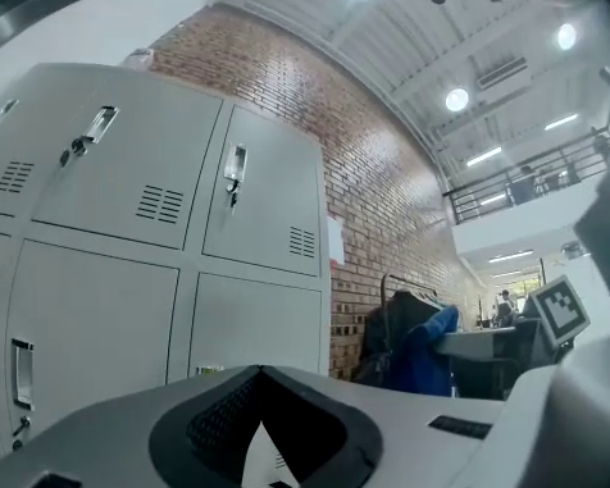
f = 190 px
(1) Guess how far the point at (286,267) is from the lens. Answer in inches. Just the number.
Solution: 14.9
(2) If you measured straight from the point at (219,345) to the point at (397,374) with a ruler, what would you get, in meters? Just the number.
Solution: 0.247
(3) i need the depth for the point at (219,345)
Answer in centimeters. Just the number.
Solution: 25.1
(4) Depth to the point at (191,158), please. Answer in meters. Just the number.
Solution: 0.315
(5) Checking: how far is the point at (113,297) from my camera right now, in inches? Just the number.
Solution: 6.9
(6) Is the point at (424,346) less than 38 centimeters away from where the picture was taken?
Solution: yes
